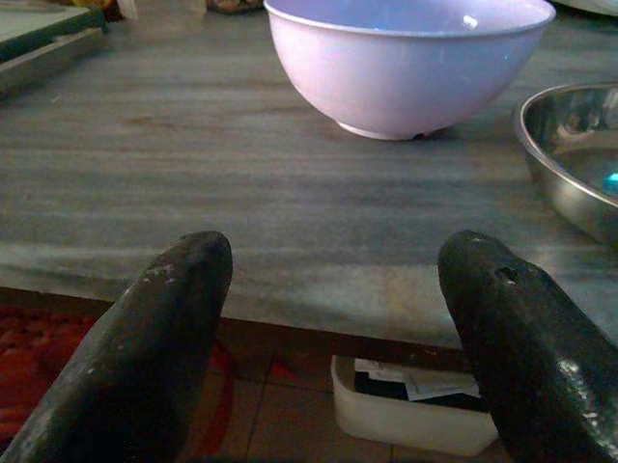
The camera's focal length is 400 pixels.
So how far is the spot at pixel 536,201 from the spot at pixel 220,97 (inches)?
Looks like 7.7 inches.
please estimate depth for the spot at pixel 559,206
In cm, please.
Estimated at 15.7 centimeters.
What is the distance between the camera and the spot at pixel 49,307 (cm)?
That's 14.4 centimeters.
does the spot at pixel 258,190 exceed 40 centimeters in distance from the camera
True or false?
false
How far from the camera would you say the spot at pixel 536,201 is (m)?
Estimated at 0.173 meters.
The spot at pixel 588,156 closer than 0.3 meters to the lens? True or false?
true
